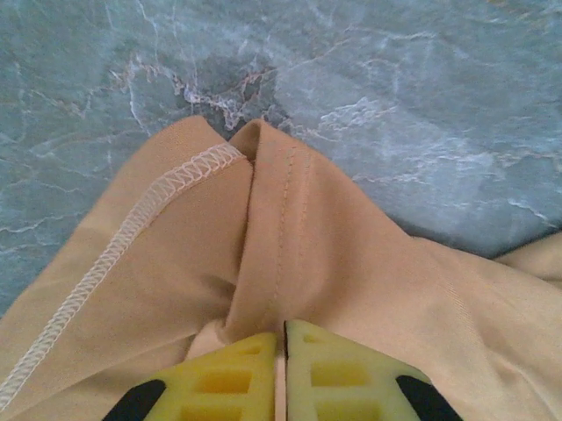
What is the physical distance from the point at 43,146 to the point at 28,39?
29 millimetres

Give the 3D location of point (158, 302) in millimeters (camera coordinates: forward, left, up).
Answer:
(104, 36, -28)

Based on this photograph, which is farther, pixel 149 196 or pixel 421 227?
pixel 421 227

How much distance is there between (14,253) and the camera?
112 millimetres

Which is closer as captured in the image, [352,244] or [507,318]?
[352,244]

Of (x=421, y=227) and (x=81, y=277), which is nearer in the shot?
(x=81, y=277)

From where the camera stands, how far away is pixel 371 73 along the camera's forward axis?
11.0 centimetres

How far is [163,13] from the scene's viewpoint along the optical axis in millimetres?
97

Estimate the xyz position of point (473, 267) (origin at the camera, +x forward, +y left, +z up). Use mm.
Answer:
(129, -74, -21)

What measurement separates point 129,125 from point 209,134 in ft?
0.090

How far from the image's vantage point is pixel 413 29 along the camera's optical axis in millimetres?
107

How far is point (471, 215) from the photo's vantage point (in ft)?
0.431

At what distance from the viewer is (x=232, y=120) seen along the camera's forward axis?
0.356 ft

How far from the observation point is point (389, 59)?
0.358ft

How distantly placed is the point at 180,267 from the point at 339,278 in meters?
0.048

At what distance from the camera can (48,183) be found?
4.20 inches

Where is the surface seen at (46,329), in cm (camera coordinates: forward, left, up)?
(10.6, 7.1, -3.6)

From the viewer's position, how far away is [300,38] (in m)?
0.104

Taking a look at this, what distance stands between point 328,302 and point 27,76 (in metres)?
0.110

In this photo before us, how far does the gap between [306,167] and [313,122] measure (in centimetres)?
2.0
